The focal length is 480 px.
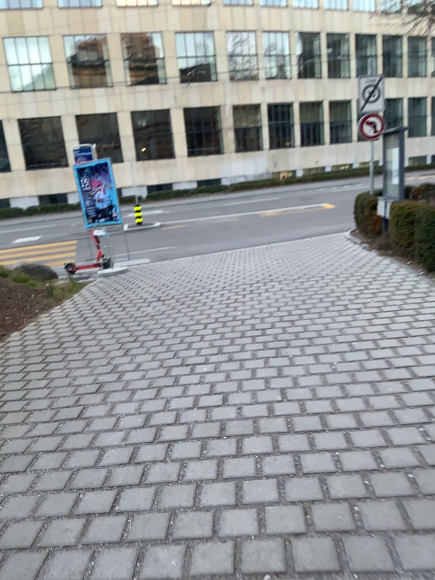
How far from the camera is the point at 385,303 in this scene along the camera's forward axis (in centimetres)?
497

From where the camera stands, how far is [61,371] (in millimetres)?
4230

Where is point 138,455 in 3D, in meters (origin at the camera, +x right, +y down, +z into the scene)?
(-0.44, 0.96, 2.70)

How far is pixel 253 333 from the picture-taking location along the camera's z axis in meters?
4.64

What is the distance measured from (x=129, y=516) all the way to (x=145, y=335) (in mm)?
2797

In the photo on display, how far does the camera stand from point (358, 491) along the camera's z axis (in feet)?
7.21

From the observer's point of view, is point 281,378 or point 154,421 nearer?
point 154,421

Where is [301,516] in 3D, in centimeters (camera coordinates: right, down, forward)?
(37, 100, 208)

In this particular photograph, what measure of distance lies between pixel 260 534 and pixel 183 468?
635 mm

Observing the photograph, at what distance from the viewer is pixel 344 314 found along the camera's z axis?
4812 millimetres

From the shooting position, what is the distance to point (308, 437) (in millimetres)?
2691

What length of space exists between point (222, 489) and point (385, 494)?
0.75 metres

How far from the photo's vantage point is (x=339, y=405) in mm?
3012

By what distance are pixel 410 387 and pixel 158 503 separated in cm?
178

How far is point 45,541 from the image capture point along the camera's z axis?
2113mm

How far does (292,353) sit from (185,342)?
1.09 metres

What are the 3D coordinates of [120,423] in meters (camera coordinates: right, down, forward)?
(-0.62, 0.91, 3.12)

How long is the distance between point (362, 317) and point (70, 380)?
9.01 ft

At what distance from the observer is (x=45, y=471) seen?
8.74 ft
